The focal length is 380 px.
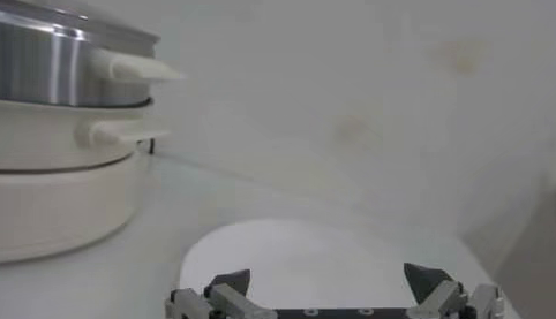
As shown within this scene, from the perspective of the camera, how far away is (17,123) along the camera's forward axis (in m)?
0.315

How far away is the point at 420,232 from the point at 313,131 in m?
0.271

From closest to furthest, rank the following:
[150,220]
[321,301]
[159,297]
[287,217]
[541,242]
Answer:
[159,297], [321,301], [150,220], [287,217], [541,242]

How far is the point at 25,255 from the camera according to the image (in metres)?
0.352

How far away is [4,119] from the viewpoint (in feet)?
1.013

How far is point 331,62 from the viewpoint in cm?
68.2

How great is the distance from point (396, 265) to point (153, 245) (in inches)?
12.27

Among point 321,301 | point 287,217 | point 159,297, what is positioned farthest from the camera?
point 287,217

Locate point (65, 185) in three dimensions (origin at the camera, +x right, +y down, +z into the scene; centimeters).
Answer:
(-19.0, 2.5, 35.6)

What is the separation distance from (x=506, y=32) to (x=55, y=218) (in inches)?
27.60

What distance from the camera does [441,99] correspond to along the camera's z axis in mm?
661

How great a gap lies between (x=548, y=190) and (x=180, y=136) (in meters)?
0.699

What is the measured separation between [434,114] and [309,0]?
29.6cm

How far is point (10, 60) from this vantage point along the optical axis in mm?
301

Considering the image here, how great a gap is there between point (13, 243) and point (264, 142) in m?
0.448

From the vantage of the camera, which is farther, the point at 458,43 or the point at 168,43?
the point at 168,43

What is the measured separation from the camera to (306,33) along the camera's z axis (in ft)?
2.235

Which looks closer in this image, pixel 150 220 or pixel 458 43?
pixel 150 220

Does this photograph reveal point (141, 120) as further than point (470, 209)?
No

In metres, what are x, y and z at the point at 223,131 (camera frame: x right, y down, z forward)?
(-0.102, -0.051, 0.737)

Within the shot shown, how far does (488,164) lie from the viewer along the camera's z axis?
0.665 meters

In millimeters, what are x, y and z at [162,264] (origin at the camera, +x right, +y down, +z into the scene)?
(-121, 111, 404)

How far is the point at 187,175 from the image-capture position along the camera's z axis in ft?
2.274
